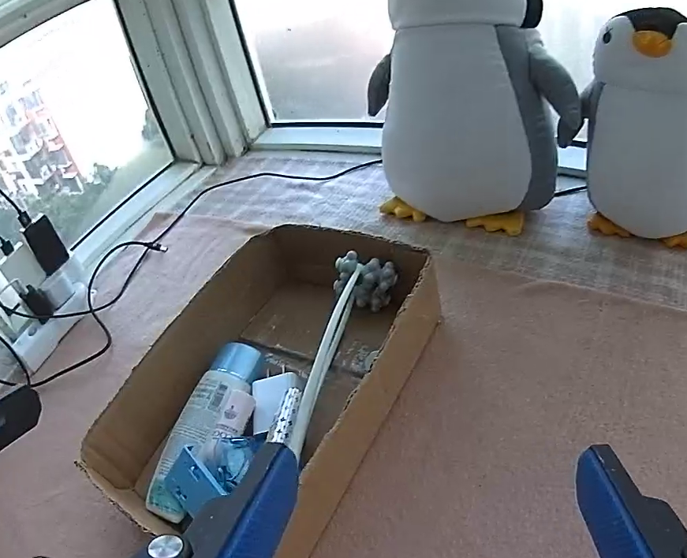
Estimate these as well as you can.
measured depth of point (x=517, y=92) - 38 cm
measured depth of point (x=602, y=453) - 9 cm
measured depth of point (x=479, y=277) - 41 cm
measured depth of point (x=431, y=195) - 46 cm
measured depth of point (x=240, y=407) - 32 cm
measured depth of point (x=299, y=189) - 61 cm
